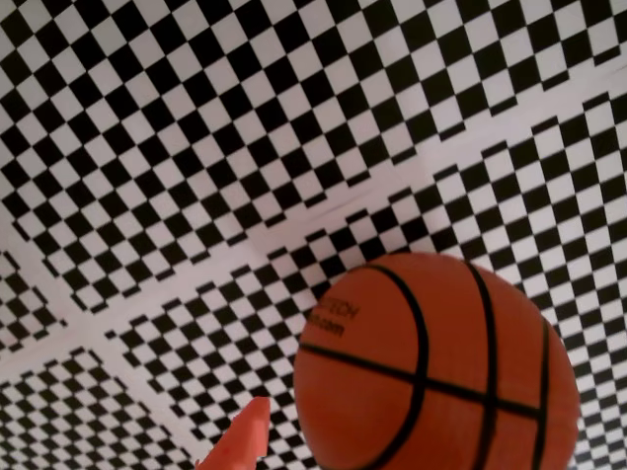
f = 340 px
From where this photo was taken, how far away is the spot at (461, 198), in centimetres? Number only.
10.3
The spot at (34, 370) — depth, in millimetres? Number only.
129
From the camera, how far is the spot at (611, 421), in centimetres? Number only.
13.8
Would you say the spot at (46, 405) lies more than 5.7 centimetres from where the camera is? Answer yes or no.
Yes.
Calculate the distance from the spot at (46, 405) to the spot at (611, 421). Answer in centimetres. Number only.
23.3
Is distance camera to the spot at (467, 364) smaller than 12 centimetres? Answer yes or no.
Yes.
